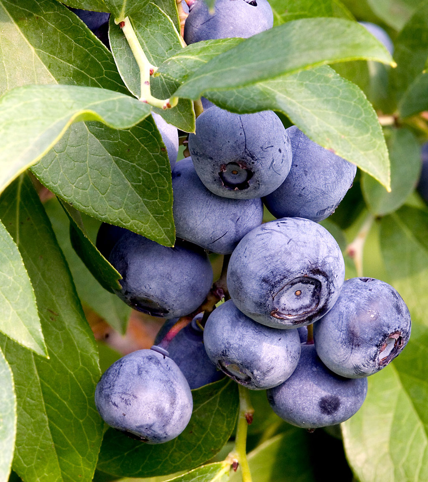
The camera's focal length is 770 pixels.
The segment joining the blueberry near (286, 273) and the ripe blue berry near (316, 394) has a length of 0.025 m.
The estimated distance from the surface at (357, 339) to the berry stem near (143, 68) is 0.051 m.
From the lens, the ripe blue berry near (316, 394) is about 0.121 m away.
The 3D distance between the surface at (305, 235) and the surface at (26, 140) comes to 0.043 m.
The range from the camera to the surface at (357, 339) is 0.115 m.
